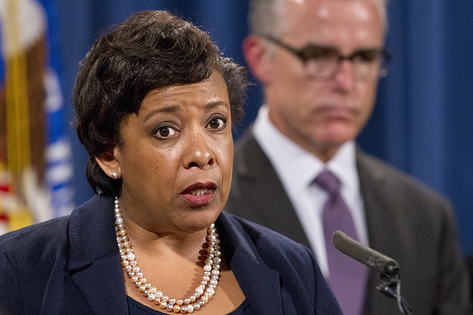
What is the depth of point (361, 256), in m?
4.35
